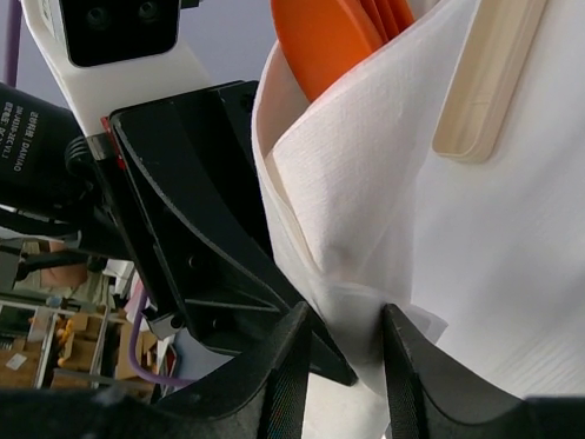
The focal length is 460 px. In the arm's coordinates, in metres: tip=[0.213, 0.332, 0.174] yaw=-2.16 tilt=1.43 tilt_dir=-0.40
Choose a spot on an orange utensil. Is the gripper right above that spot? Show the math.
Orange utensil: pixel (327, 32)
Going straight down, the gripper lands at: (343, 316)
Gap right in the image: about 0.060 m (measured parallel to the ground, though from here the point appears left of the landing spot)
Gap up in the image: about 0.034 m
Image right, in the arm's axes = (cos(yaw), sin(yaw)) = (cos(-2.16), sin(-2.16)) = (-0.556, -0.831)
Image up, in the arm's axes = (-sin(yaw), cos(yaw)) = (0.831, -0.556)
Move = gap right * image right + gap up * image up = 0.060 * (-0.556, -0.831) + 0.034 * (0.831, -0.556) = (-0.005, -0.069) m
Goal = tip + move = (0.213, 0.332) + (-0.005, -0.069) = (0.208, 0.263) m
Length of the move = sqrt((-0.005)^2 + (-0.069)^2) = 0.069 m
Lined up (within 0.02 m)? 0.069 >= 0.02, so no
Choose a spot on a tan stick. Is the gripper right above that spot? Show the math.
Tan stick: pixel (494, 67)
Going straight down, the gripper lands at: (343, 316)
Gap right in the image: about -0.006 m (measured parallel to the ground, though from here the point appears right of the landing spot)
Gap up in the image: about 0.212 m
Image right, in the arm's axes = (cos(yaw), sin(yaw)) = (cos(-2.16), sin(-2.16)) = (-0.556, -0.831)
Image up, in the arm's axes = (-sin(yaw), cos(yaw)) = (0.831, -0.556)
Move = gap right * image right + gap up * image up = -0.006 * (-0.556, -0.831) + 0.212 * (0.831, -0.556) = (0.180, -0.113) m
Goal = tip + move = (0.213, 0.332) + (0.180, -0.113) = (0.393, 0.219) m
Length of the move = sqrt(0.180^2 + (-0.113)^2) = 0.213 m
Lined up (within 0.02 m)? 0.213 >= 0.02, so no
